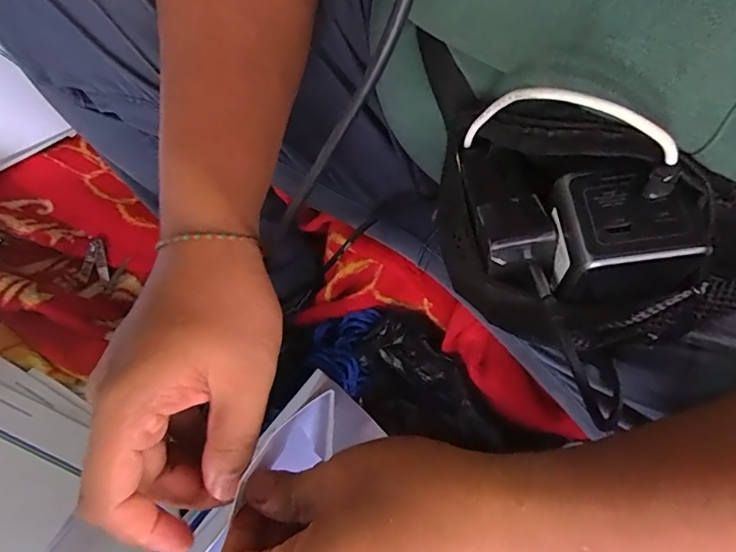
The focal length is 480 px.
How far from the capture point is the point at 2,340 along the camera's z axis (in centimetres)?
58.0

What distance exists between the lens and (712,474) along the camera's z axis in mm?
170

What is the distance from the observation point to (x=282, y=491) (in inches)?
9.42

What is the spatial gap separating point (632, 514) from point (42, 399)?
0.617 m

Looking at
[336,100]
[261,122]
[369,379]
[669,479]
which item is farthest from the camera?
[369,379]

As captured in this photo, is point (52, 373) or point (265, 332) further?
point (52, 373)

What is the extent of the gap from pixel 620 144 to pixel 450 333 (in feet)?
1.020

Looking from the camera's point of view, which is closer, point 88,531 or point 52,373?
point 88,531

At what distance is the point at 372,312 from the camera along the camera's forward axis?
21.87 inches

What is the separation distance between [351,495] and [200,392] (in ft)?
0.279

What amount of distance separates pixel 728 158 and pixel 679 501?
0.134m

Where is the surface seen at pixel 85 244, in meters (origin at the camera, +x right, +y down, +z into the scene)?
(-0.380, -0.043, 0.649)

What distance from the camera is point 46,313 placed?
1.885ft

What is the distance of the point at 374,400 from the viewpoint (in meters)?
0.553

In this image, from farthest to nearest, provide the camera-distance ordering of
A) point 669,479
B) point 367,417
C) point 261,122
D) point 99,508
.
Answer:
point 367,417, point 261,122, point 99,508, point 669,479

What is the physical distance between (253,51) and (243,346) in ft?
0.525

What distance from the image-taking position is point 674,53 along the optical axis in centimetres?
18.0

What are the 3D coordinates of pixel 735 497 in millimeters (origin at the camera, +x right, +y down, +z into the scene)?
(124, 75, 163)

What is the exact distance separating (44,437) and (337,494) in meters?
0.504

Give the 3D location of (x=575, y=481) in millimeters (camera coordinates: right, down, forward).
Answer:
(76, 76, 178)

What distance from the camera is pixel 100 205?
0.674 meters

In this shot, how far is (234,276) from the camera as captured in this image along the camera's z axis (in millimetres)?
234

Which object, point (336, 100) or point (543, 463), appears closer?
point (543, 463)
